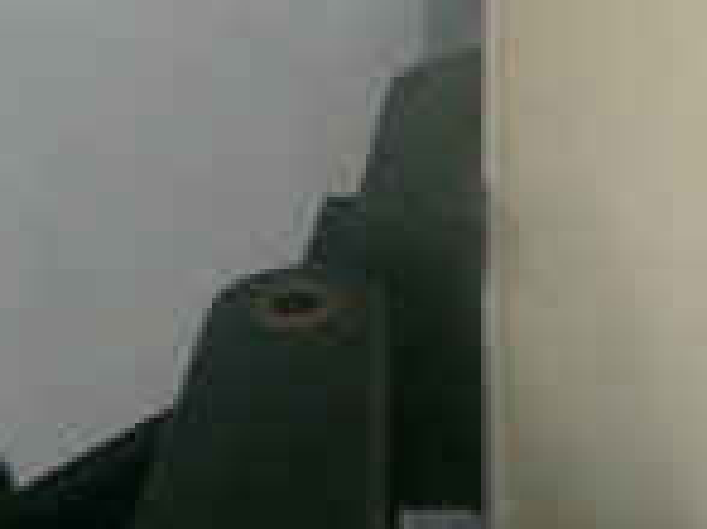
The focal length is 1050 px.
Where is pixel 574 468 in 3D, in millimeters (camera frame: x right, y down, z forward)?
(16, 14, 74)

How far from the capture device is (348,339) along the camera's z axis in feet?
0.24

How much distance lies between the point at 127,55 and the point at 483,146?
0.427 ft

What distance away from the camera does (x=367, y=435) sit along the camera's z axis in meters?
0.06

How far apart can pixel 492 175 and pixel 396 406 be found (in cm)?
2.2

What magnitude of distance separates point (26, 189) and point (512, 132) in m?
0.13

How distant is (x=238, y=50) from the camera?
0.20m

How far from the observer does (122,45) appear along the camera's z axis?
20.3cm

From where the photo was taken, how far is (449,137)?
9.1cm

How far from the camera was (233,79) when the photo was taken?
19.6cm

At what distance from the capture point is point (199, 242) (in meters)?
0.18

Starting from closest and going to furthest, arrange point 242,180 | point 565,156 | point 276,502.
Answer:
point 276,502 < point 565,156 < point 242,180

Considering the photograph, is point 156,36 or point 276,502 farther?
point 156,36

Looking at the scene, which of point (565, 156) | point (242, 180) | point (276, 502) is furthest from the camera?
point (242, 180)

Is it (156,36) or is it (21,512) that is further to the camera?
(156,36)

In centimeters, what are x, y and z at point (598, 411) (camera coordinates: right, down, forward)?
(1.8, 1.1, 7.5)

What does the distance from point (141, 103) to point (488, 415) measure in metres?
0.14

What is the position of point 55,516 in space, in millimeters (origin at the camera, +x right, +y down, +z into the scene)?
(-18, 15, 71)

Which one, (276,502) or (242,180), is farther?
(242,180)

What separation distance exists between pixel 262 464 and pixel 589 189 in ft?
0.12

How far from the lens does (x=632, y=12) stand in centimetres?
8.8

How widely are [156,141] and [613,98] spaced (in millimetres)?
121

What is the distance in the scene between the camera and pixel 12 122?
7.86 inches
